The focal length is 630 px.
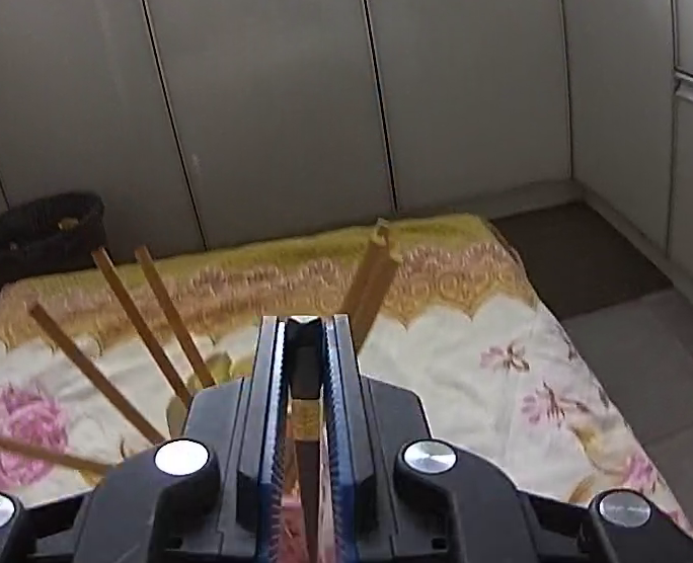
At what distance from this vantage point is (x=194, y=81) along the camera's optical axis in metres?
1.115

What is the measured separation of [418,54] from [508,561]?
118.6 cm

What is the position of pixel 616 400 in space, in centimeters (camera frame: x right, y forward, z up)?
(40.3, 86.8, -18.9)

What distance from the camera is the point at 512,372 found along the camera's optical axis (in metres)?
0.508

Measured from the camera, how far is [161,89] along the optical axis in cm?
111.4

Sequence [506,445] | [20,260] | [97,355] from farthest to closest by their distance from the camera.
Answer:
[20,260]
[97,355]
[506,445]

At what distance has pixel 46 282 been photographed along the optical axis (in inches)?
29.61

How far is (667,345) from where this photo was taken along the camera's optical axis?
0.935m

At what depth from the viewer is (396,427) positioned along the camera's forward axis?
0.094 metres

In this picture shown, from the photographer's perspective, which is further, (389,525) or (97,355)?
(97,355)

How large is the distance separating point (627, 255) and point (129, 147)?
3.362 feet

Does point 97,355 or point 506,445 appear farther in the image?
point 97,355

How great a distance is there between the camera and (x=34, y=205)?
3.684 ft

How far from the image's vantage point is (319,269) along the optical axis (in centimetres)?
69.2

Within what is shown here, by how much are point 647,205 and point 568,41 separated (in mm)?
388

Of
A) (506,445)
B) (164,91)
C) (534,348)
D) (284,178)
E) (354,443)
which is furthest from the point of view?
(284,178)

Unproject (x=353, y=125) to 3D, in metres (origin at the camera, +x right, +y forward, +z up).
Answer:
(0.014, 1.202, 0.306)

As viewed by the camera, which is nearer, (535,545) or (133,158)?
(535,545)

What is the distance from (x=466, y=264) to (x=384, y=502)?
0.585 metres

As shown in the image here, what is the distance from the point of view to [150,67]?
1.088 m

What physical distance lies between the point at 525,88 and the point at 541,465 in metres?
0.977

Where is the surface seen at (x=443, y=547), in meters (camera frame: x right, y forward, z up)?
(0.013, 0.074, -0.034)

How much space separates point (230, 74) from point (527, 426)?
2.969 ft
